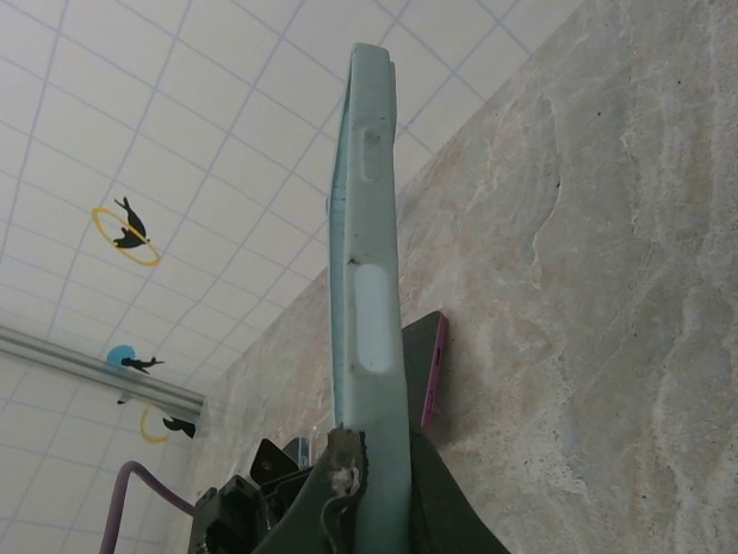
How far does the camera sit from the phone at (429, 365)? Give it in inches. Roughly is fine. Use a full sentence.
In this image, the depth of the phone at (429, 365) is roughly 13 in.
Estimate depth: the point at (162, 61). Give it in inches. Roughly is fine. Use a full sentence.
The distance from the camera to the point at (162, 61) is 18 in.
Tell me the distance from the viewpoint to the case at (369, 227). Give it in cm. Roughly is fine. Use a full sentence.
Looking through the camera, the case at (369, 227) is about 9 cm away.
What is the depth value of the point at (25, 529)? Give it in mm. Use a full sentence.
The z-distance from the camera to the point at (25, 529) is 662 mm.
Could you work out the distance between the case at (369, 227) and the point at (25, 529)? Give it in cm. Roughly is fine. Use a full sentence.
The actual distance between the case at (369, 227) and the point at (25, 529) is close to 84 cm.
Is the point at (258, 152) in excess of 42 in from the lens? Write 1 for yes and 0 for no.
0
